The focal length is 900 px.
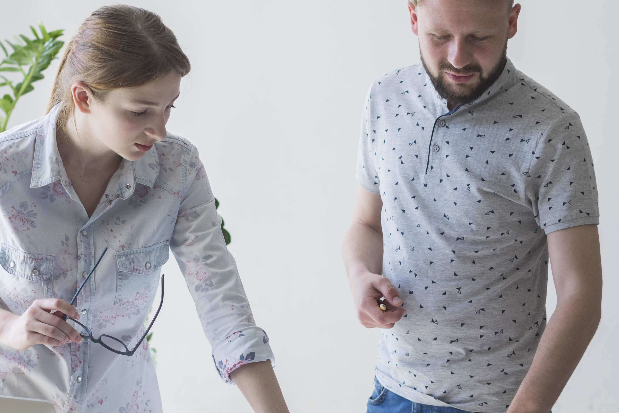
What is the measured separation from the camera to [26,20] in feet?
12.9

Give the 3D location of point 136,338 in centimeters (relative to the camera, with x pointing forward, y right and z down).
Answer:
(159, -31, 24)

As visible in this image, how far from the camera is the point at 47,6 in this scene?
393 cm

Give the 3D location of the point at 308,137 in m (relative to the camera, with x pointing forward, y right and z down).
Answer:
(4.03, -0.01, -0.31)

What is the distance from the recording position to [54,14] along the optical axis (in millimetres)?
3942

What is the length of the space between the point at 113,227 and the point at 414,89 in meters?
0.64

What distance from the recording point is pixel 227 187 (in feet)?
13.3

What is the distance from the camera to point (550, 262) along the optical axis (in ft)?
5.24

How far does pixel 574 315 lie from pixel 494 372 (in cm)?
21

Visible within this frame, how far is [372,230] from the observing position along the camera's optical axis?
1.91m

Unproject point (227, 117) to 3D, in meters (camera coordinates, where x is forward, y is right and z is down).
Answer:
(4.00, -0.36, -0.40)

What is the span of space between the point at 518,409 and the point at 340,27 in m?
2.77

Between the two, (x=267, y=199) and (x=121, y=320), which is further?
(x=267, y=199)

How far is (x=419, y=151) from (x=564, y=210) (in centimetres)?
30

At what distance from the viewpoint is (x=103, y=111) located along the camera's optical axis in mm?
1463

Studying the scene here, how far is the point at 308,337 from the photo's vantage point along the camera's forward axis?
407 centimetres

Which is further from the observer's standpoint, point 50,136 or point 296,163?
point 296,163

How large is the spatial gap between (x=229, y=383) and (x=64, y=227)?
641 millimetres

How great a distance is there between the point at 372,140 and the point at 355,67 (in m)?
2.23

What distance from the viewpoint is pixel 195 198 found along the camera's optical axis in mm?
1617

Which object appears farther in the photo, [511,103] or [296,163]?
[296,163]
